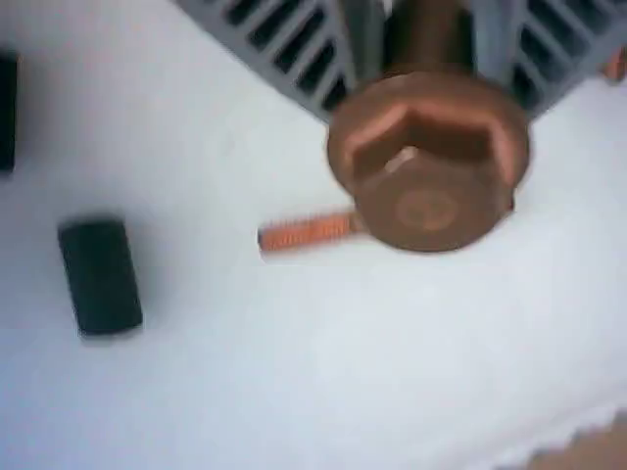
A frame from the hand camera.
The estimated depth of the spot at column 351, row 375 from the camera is 0.282 m.
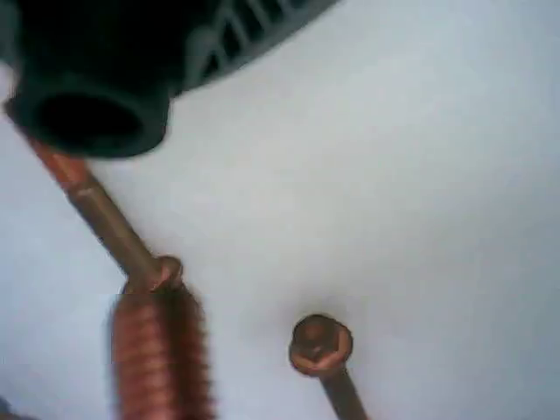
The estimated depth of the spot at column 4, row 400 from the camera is 0.167 m.
